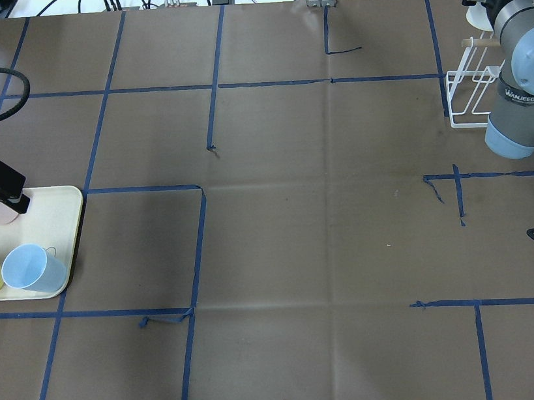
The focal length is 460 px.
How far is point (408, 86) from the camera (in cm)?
96.3
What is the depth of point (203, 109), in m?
0.975
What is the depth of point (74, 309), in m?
0.807
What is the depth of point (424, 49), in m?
1.000
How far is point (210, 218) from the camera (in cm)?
86.8
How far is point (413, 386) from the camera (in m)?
0.726
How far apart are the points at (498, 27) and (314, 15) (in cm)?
51.6
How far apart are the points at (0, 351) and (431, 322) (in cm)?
73.9
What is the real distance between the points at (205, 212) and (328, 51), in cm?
45.0
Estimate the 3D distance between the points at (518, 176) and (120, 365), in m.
0.788
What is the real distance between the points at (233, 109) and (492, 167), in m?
0.540
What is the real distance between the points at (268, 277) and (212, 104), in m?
0.403
